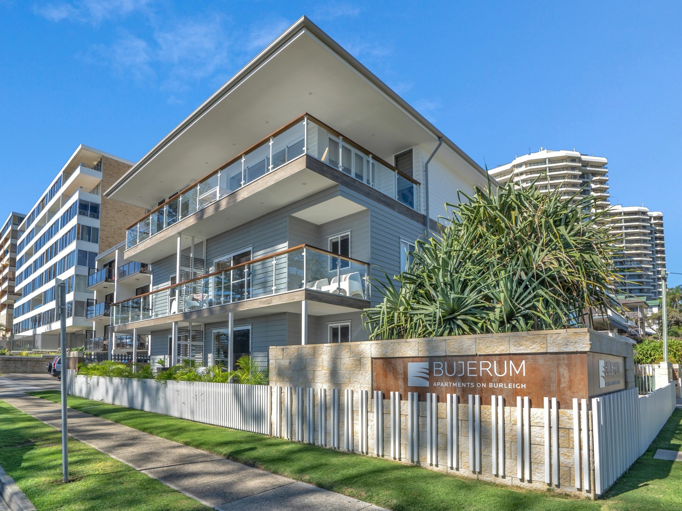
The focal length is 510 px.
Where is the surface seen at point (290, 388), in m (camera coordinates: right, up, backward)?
(-1.07, -2.84, -10.88)

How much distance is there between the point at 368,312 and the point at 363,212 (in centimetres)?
575

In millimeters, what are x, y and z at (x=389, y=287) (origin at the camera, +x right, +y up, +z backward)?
(1522, -999, -15893)

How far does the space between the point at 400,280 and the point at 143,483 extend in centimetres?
615

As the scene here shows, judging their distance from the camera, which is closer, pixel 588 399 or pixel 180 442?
pixel 588 399

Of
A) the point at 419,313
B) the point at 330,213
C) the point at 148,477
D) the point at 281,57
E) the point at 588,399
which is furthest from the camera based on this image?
the point at 330,213

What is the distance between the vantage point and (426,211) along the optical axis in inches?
759

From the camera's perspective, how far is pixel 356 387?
31.5 ft

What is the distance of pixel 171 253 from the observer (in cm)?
2365

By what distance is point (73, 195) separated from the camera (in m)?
50.8

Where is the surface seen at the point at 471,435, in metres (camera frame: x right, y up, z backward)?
(1.94, -2.68, -7.55)

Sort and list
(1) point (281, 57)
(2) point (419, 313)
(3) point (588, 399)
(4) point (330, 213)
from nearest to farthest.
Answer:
1. (3) point (588, 399)
2. (2) point (419, 313)
3. (1) point (281, 57)
4. (4) point (330, 213)

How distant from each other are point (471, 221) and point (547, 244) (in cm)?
163

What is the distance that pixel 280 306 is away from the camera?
15.7 meters

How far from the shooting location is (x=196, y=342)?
20981 millimetres

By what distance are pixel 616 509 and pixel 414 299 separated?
17.5 ft

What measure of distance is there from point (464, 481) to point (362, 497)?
5.18 feet

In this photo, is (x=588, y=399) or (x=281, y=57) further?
(x=281, y=57)

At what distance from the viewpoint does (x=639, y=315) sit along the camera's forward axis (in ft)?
204

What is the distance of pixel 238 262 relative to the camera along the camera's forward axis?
64.7 feet

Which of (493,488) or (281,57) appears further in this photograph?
(281,57)

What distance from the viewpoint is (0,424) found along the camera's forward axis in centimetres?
1372

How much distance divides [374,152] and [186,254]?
367 inches
